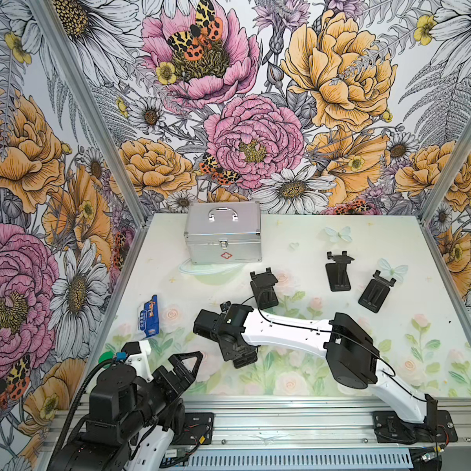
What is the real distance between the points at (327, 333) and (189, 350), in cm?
51.6
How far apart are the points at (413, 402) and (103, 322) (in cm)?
94.1
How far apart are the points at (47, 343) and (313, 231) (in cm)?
91.4
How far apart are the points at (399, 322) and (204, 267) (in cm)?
67.8
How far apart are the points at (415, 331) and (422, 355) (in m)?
0.07
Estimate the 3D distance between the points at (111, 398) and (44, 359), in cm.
45.2
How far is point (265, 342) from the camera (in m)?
0.59
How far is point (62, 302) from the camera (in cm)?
80.3
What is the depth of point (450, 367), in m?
0.86
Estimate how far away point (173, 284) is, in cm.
104.4
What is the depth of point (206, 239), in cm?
99.0
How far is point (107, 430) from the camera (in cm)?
44.8
